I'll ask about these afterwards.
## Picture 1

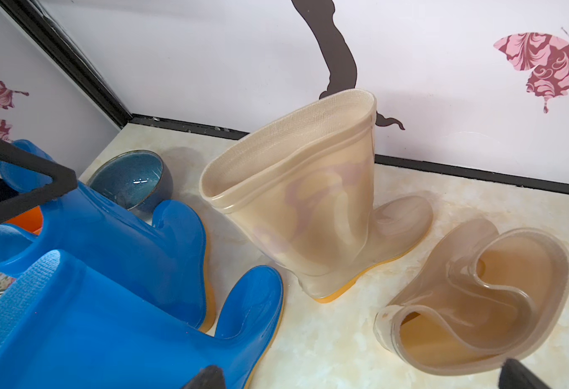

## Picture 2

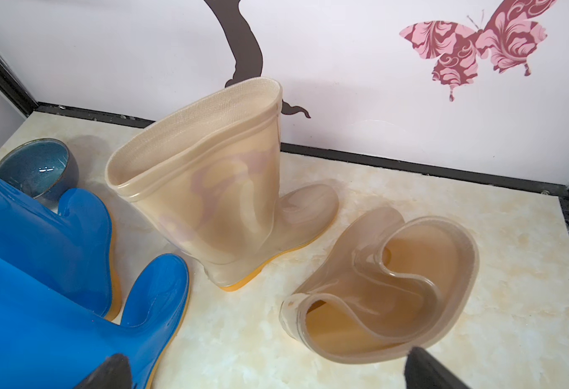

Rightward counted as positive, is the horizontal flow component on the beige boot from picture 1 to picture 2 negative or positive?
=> Negative.
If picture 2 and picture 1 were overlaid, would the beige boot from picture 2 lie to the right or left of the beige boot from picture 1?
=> Left.
